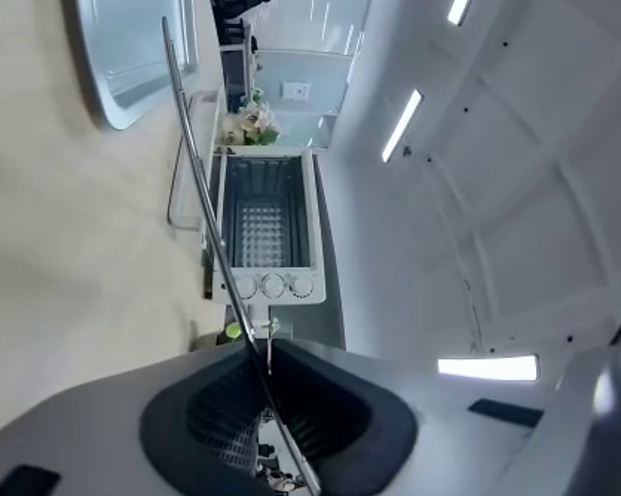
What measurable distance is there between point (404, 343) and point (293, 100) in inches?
177.99

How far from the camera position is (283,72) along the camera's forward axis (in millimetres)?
3014

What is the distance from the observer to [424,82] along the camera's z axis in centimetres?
299.4

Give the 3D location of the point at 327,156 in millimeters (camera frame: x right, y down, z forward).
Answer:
(418, -2001, 4759)

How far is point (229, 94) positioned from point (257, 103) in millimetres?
3270

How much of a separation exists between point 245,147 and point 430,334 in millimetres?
3893

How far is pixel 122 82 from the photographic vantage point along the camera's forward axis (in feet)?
0.42

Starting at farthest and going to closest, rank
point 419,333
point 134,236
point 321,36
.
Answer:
point 419,333, point 321,36, point 134,236

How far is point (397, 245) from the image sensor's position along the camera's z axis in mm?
4088

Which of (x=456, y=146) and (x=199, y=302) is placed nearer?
(x=199, y=302)

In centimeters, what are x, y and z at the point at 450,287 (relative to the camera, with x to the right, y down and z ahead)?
(209.5, 59.6, 318.9)

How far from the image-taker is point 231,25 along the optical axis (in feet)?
6.29

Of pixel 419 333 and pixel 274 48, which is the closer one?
pixel 274 48

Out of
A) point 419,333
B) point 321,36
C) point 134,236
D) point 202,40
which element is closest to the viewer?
point 134,236

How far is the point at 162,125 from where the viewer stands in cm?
23.9

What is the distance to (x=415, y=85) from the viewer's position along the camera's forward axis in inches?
124.75

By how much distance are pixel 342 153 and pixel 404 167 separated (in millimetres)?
1512

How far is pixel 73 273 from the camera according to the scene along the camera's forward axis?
0.11 m

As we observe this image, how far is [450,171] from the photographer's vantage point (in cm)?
314.7

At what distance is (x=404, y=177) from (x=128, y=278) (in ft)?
14.82

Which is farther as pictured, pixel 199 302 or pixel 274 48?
pixel 274 48

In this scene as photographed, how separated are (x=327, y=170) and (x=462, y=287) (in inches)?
128.31

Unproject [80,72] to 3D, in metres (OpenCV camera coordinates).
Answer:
(-0.158, -0.127, 0.080)
